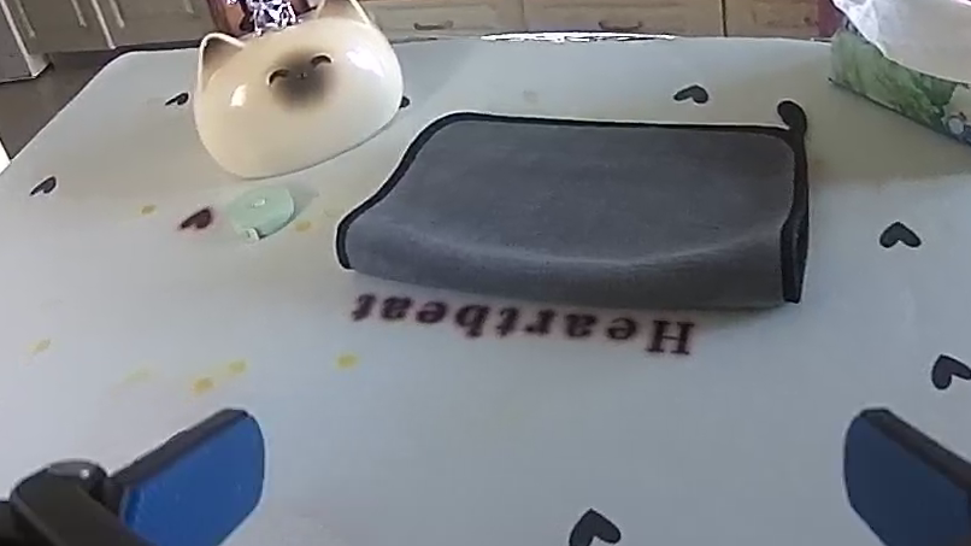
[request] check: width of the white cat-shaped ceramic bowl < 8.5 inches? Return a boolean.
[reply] true
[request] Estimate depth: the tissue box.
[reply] Looks like 22.7 inches.
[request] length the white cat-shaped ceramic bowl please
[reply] close to 6.9 inches
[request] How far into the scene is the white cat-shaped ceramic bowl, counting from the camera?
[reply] Close to 26.5 inches.
